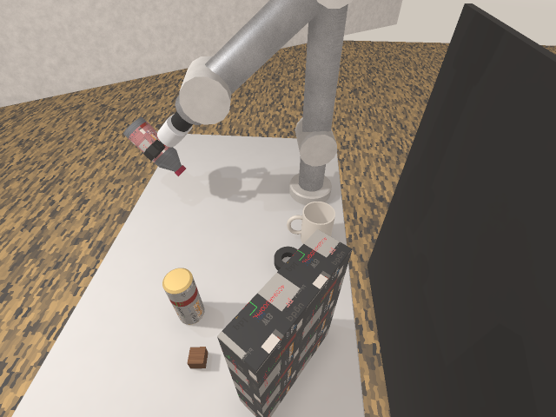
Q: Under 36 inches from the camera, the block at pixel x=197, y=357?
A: yep
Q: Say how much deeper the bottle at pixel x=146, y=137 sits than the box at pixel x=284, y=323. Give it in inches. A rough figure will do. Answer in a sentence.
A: The extra depth of the bottle at pixel x=146, y=137 over the box at pixel x=284, y=323 is 15 inches.
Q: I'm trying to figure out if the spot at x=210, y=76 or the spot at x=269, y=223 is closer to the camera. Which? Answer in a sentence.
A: Depth-wise, of the spot at x=210, y=76 and the spot at x=269, y=223, the nearer is the spot at x=210, y=76.
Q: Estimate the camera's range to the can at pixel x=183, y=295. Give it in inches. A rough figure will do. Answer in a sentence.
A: The range from the camera to the can at pixel x=183, y=295 is 21 inches.
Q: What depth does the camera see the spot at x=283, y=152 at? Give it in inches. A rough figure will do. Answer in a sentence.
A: In camera coordinates, the spot at x=283, y=152 has a depth of 41 inches.
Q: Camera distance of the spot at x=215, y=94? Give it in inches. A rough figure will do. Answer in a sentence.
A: From the lens, the spot at x=215, y=94 is about 21 inches away.
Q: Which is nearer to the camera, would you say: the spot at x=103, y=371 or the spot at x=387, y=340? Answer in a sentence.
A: Of the two, the spot at x=103, y=371 and the spot at x=387, y=340, the one nearest the camera is the spot at x=103, y=371.
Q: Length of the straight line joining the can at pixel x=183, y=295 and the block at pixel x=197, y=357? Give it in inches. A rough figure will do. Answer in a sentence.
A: The Euclidean distance from the can at pixel x=183, y=295 to the block at pixel x=197, y=357 measures 5 inches.
